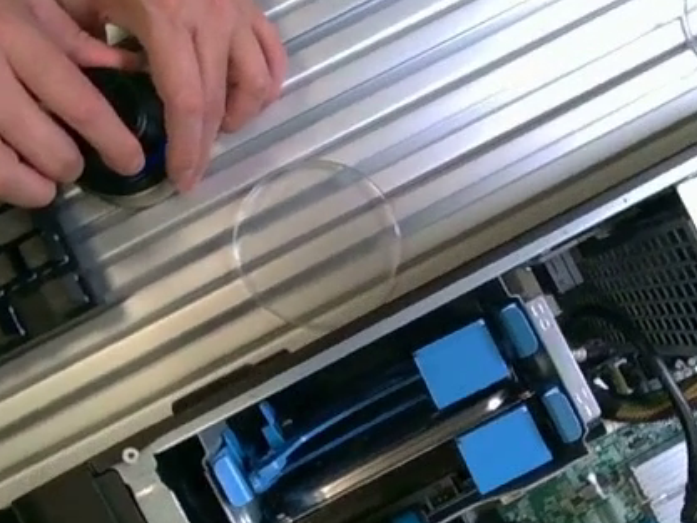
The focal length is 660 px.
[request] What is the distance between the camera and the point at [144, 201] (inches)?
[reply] Approx. 14.8 inches.
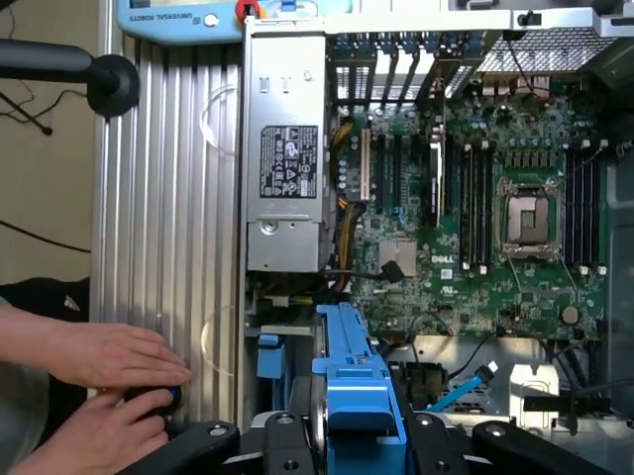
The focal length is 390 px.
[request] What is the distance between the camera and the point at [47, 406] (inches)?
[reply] Approx. 23.9 inches.
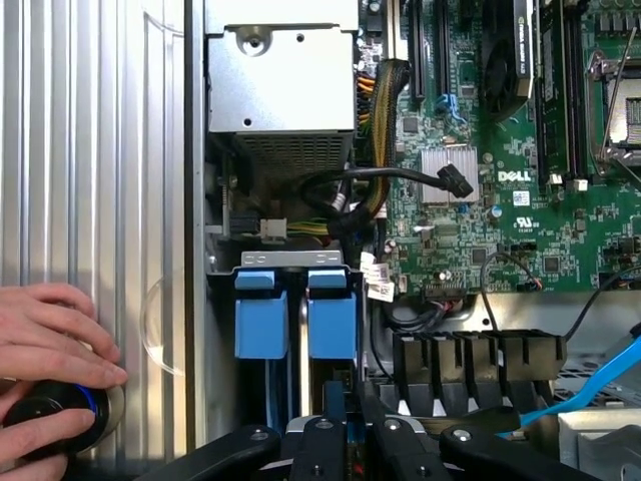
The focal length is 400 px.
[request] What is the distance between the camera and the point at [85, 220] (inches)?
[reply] Approx. 13.5 inches.
